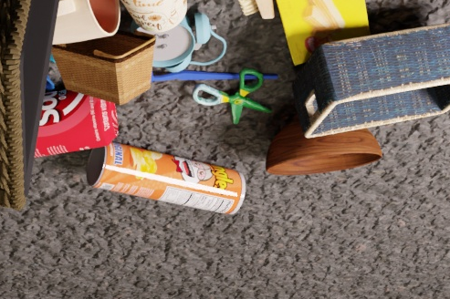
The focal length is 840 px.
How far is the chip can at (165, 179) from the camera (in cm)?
112.7
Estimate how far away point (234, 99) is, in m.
1.043
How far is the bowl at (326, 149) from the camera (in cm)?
107.4
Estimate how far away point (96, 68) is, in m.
0.862
